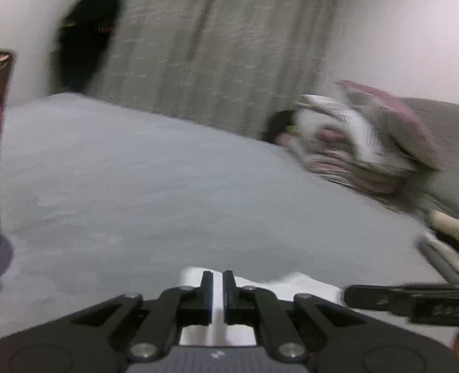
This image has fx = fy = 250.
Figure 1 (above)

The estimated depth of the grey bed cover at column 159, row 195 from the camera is 372 mm.
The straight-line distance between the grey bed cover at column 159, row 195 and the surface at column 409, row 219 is 953 mm.
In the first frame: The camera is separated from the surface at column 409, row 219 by 823 mm.
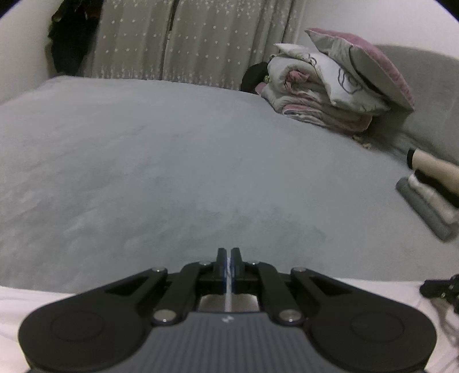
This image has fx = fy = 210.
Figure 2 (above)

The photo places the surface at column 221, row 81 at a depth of 1923 mm.
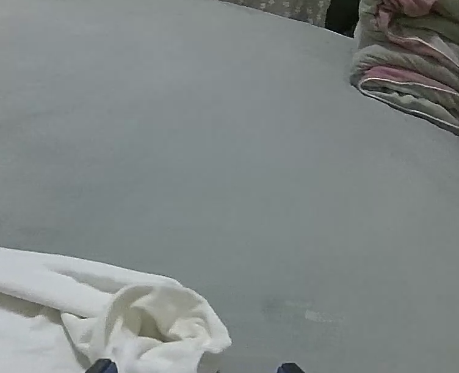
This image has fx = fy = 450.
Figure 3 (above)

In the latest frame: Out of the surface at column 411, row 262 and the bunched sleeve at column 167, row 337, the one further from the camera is the surface at column 411, row 262.
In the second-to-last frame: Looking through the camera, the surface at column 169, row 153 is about 291 mm away.
